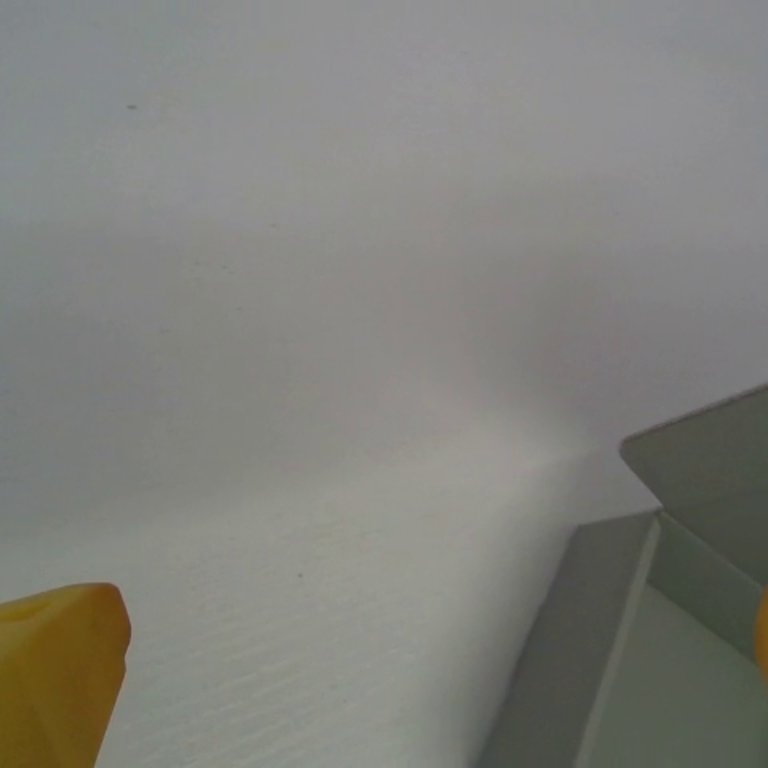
Question: From the fingertips, how far forward (along the gripper axis) is the paper box at pixel 743,527? No need to be exact. Use a full sentence.
Answer: In the pointing direction, the distance still to close between the jaws and the paper box at pixel 743,527 is 95 millimeters.

Question: In this wrist-cam shot, is the paper box at pixel 743,527 on the left or the right side of the fingers? Use a full sentence.
Answer: With the gripper as reference, the paper box at pixel 743,527 sits to the right.

